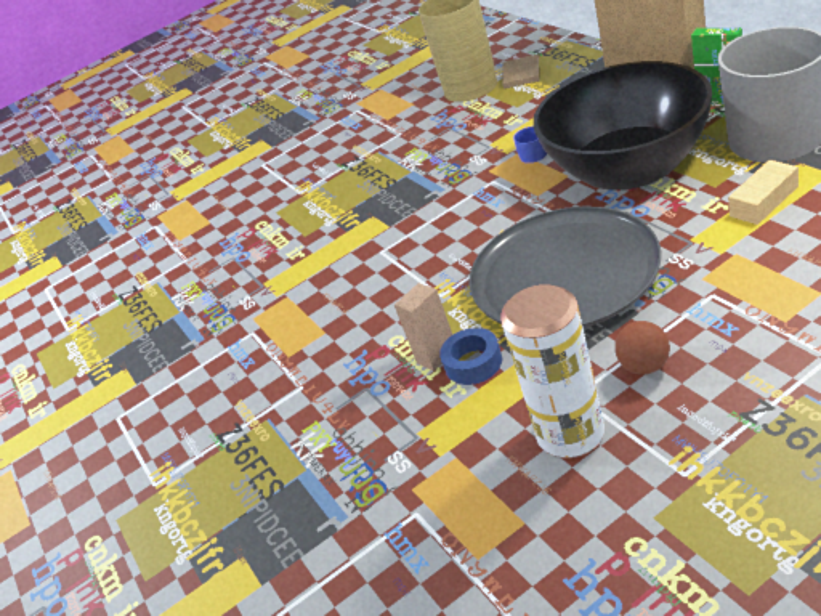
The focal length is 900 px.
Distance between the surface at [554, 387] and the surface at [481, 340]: 166 mm
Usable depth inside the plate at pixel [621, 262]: 11 mm
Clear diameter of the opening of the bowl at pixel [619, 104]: 170 mm
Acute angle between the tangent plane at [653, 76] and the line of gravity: 15°
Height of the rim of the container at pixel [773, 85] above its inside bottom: 89 mm
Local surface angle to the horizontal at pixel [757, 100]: 88°
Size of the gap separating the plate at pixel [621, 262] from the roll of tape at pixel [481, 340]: 17 mm
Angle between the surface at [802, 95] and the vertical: 2°
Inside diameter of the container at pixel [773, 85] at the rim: 92 mm
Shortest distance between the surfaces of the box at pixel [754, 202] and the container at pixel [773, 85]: 29 mm
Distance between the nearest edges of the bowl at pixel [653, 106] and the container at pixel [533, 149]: 19 mm
